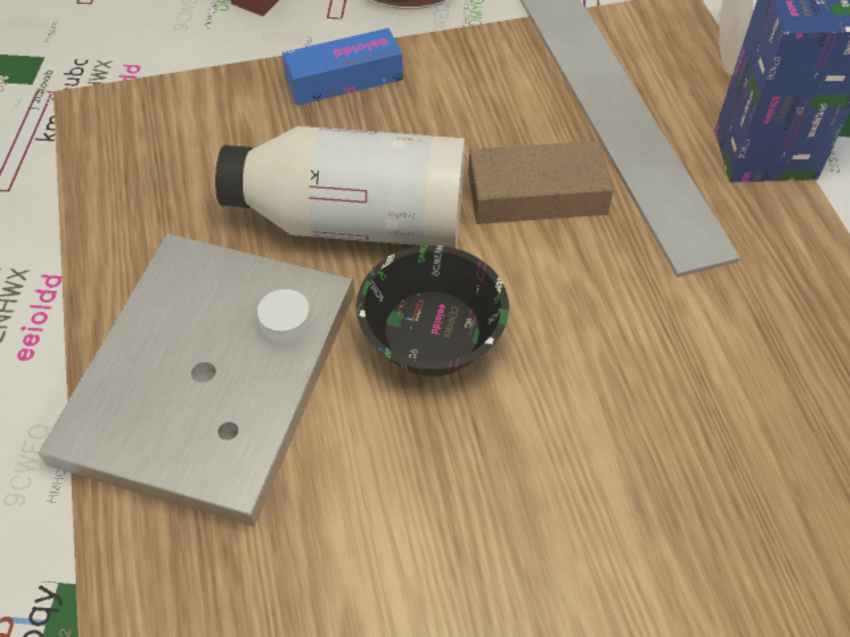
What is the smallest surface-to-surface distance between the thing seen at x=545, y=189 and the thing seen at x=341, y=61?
8.0 cm
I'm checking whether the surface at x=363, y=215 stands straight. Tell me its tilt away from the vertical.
16°
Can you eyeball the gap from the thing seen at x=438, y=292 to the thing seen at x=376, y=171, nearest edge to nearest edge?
0.5 cm
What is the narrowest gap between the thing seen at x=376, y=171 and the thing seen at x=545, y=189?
0.4 cm
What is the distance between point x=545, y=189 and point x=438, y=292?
7.6 cm
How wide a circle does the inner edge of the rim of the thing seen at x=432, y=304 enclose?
6.2 cm
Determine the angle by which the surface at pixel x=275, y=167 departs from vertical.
49°
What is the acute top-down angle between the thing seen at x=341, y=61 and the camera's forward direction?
70°
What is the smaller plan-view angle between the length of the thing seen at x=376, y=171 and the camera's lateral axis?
6°
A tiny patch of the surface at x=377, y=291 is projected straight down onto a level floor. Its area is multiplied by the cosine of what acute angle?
66°
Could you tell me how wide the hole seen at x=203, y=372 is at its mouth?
1.1 cm
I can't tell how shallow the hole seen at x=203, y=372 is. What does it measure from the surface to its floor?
0.8 cm
